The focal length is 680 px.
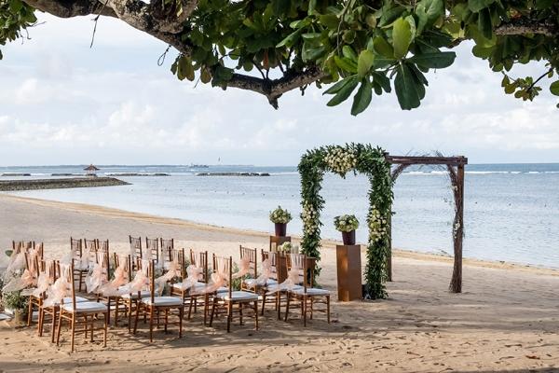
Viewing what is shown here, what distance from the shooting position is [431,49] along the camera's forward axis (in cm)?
171

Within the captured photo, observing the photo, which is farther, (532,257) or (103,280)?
(532,257)

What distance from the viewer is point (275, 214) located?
11.6m

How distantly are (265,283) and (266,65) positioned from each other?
5.47m

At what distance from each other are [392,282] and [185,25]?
9639mm

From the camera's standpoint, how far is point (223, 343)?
738cm

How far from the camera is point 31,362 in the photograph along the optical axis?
651 cm

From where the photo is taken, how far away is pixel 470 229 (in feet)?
102

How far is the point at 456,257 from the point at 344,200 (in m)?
42.0

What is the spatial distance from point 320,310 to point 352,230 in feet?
5.91

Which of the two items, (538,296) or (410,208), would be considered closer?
(538,296)

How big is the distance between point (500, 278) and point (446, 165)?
410 centimetres

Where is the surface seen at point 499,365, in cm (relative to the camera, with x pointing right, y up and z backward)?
(219, -178, -673)

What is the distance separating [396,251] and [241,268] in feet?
43.9

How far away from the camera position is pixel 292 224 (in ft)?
107

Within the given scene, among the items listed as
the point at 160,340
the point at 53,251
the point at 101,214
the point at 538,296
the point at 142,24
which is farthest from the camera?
the point at 101,214

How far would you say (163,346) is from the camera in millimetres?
7191

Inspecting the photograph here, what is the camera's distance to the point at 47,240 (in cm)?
1864

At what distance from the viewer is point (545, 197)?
54969mm

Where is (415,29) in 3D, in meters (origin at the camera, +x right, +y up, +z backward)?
(0.36, 0.41, -1.77)

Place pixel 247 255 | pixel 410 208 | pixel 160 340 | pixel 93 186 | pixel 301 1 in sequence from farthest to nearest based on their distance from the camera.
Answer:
1. pixel 93 186
2. pixel 410 208
3. pixel 247 255
4. pixel 160 340
5. pixel 301 1

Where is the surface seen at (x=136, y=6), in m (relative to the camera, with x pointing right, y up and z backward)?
(-0.78, 0.99, -3.70)

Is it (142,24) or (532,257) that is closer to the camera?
(142,24)
